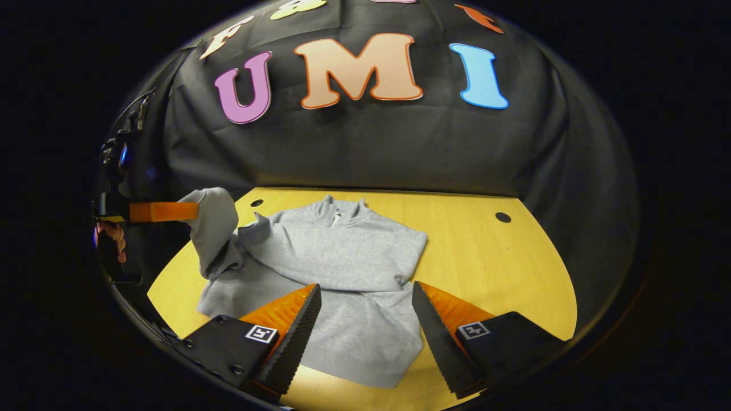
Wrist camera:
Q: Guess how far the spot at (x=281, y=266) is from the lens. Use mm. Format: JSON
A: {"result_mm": 313}
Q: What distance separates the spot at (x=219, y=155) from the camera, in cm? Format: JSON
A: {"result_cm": 54}
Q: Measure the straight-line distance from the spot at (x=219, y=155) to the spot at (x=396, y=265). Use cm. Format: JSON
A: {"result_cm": 78}
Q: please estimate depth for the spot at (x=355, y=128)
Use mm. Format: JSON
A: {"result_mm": 493}
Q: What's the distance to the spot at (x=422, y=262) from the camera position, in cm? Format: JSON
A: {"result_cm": 33}
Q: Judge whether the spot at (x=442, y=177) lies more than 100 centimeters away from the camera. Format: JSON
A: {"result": false}
